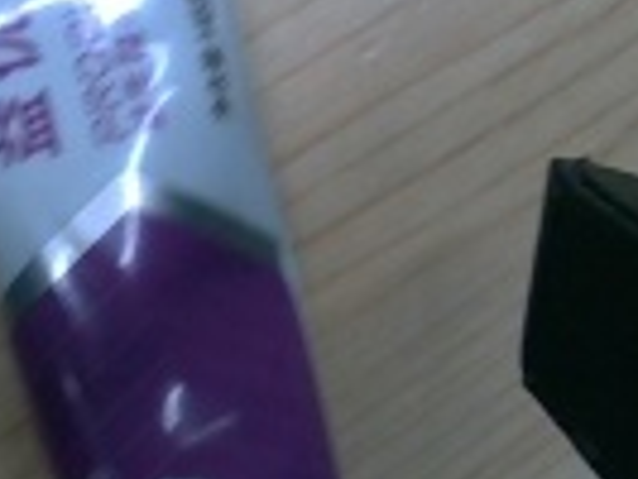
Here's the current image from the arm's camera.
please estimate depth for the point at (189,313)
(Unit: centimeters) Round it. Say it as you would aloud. Twelve centimetres.
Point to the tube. (131,261)
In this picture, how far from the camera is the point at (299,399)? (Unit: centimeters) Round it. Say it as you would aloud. Thirteen centimetres.
